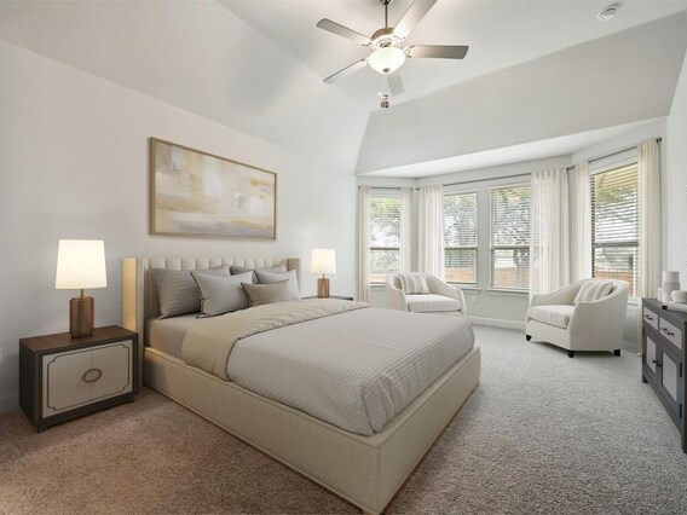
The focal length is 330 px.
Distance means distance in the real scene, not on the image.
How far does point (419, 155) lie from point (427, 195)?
1.09 m

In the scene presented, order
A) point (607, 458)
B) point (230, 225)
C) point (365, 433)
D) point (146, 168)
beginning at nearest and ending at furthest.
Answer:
point (365, 433) < point (607, 458) < point (146, 168) < point (230, 225)

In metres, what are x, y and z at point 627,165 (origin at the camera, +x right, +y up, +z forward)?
(3.52, 1.15, 4.28)

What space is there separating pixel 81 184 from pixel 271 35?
2.17m

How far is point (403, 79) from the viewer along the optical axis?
3935 mm

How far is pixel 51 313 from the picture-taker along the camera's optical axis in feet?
8.06

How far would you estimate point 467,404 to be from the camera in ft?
8.49

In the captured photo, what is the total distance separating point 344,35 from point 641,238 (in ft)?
13.4

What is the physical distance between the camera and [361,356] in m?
1.74

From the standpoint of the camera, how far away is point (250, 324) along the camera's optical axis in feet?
7.30

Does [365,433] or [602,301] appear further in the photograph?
[602,301]

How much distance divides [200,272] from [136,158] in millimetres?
1192

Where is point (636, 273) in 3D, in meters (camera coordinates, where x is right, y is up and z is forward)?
(3.62, -0.20, 4.27)

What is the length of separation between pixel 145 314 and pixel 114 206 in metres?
1.00

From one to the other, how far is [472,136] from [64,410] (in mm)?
5167

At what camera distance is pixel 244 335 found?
2.08m

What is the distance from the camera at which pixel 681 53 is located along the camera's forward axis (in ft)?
10.5

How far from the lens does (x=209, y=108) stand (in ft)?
11.3

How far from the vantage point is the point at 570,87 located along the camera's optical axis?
3771mm

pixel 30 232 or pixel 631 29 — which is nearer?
pixel 30 232

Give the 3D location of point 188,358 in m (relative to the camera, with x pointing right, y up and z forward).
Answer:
(-1.10, -0.71, 2.27)

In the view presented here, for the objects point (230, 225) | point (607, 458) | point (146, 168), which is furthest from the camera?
point (230, 225)
